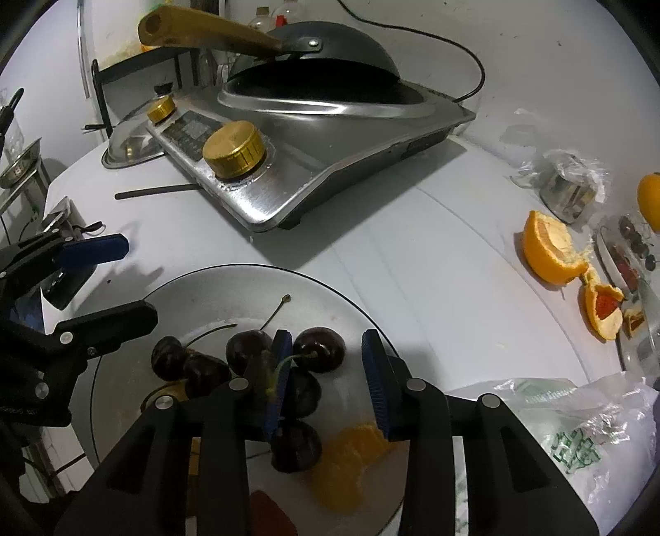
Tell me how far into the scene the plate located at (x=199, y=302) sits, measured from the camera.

Around 14.9 cm.

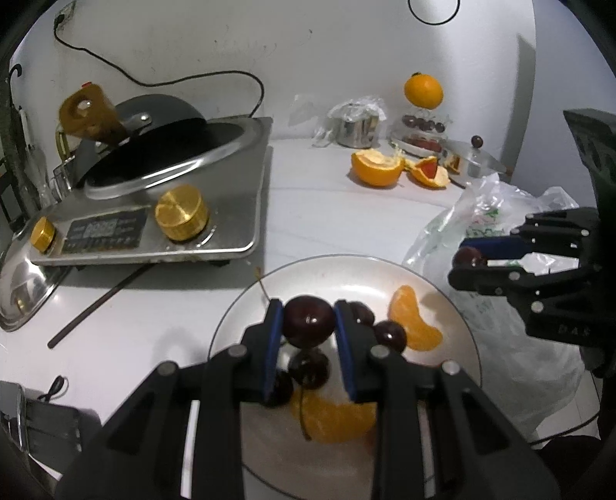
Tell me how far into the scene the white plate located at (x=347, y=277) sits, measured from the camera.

Around 19.5 cm.

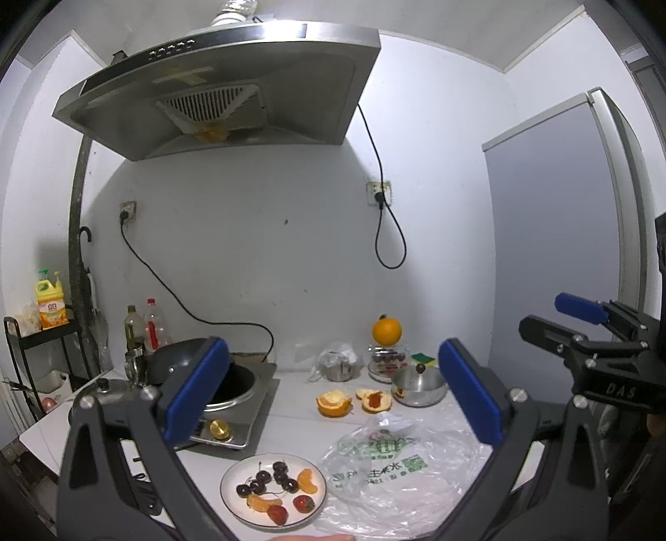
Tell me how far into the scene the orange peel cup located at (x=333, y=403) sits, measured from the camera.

Around 59.4 cm.

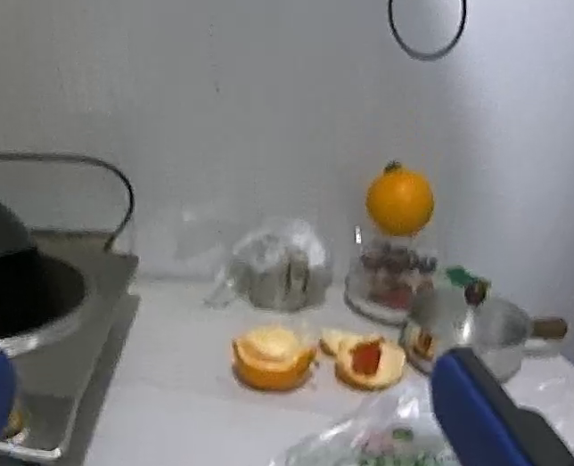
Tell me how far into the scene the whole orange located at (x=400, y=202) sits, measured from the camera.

Around 72.0 cm.

